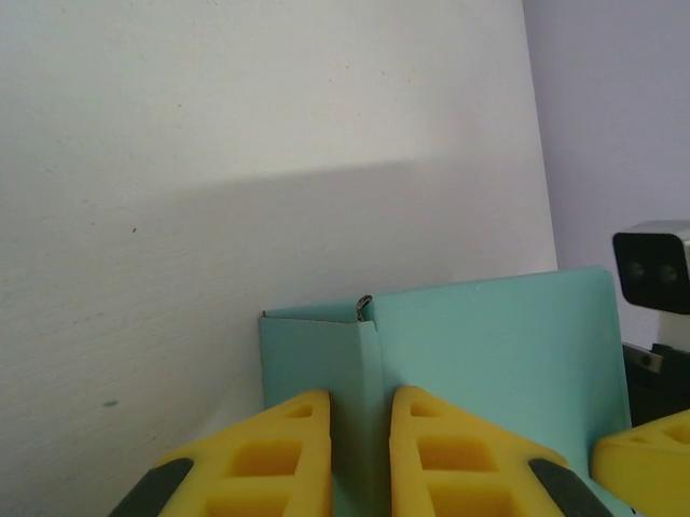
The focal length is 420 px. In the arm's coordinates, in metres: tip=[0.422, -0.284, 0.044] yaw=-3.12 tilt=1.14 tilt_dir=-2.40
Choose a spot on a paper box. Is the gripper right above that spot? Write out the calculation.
Paper box: at (496, 366)
Going straight down, the gripper lands at: (260, 404)
Gap right in the picture: about 0.031 m
Gap up in the picture: about 0.009 m
Picture right, in the arm's axes = (cos(yaw), sin(yaw)) = (cos(-3.12), sin(-3.12)) = (-1.000, -0.022)
Picture up, in the arm's axes = (-sin(yaw), cos(yaw)) = (0.022, -1.000)
Move = gap right * picture right + gap up * picture up = 0.031 * (-1.000, -0.022) + 0.009 * (0.022, -1.000) = (-0.031, -0.010) m
Goal = tip + move = (0.422, -0.284) + (-0.031, -0.010) = (0.391, -0.294) m
Distance to move = sqrt((-0.031)^2 + (-0.010)^2) = 0.033 m
Lined up (within 0.02 m)? 0.033 >= 0.02, so no
